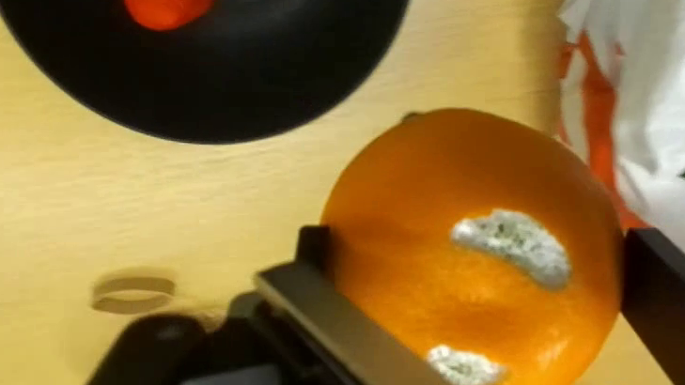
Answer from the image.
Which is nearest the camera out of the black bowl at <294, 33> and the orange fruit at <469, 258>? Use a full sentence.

Looking at the black bowl at <294, 33> and the orange fruit at <469, 258>, what sits nearer the lens is the orange fruit.

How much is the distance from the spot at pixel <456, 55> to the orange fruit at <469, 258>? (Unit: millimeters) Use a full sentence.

Measured in 3D, the distance from the spot at pixel <456, 55> to the orange fruit at <469, 258> is 263mm.

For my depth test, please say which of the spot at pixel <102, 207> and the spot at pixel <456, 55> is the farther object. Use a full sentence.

Of the spot at pixel <102, 207> and the spot at pixel <456, 55>, the more distant from the viewpoint is the spot at pixel <102, 207>.

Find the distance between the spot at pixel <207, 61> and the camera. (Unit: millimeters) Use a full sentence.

The depth at the spot at pixel <207, 61> is 356mm.

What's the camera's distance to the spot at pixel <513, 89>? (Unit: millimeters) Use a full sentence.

Along the camera's viewing axis, the spot at pixel <513, 89> is 399mm out.

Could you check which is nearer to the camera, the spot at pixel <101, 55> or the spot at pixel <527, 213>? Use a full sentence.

Comparing the spot at pixel <101, 55> and the spot at pixel <527, 213>, the smaller distance from the camera belongs to the spot at pixel <527, 213>.

